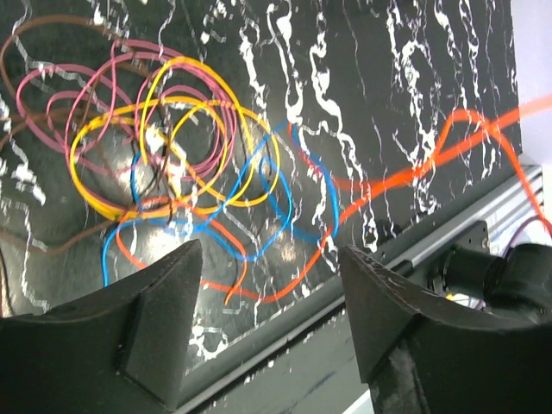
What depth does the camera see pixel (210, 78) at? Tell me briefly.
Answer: Pixel (210, 78) is at a depth of 0.274 metres.
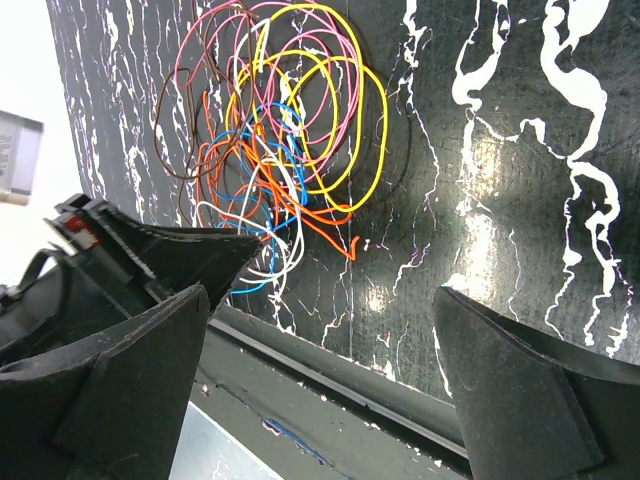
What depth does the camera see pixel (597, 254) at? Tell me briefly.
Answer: Pixel (597, 254) is at a depth of 0.164 metres.
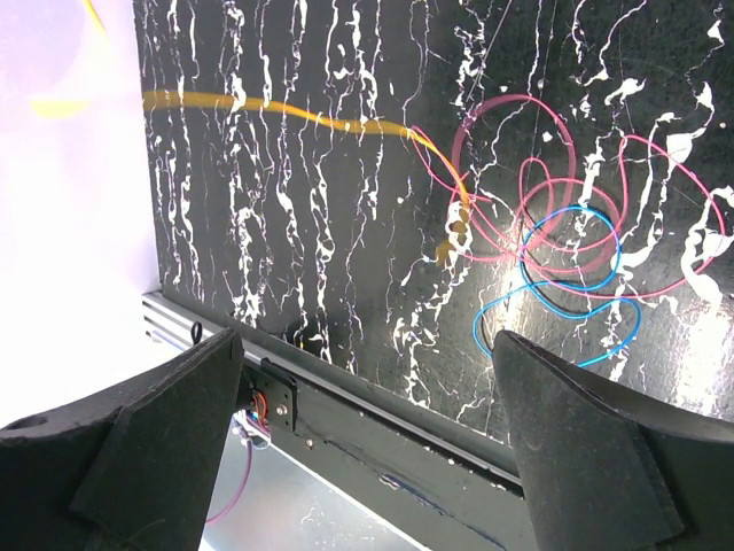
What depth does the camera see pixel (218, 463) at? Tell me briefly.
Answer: Pixel (218, 463) is at a depth of 0.126 metres.
